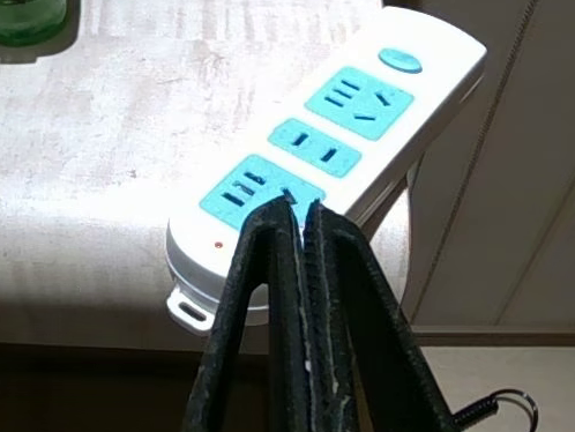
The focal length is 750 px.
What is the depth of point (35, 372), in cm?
105.6
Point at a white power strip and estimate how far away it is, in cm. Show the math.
Position in the image: (328, 150)
Edge pixels: (267, 111), (363, 222)
Apparent size = √((363 - 267)² + (222 - 111)²) = 147 px
Actual size ≈ 5.6 cm
Depth = focal length × actual size / apparent size = 750 × 5.6 / 147 = 28.6 cm
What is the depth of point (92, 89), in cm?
33.8
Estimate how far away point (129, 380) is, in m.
1.051
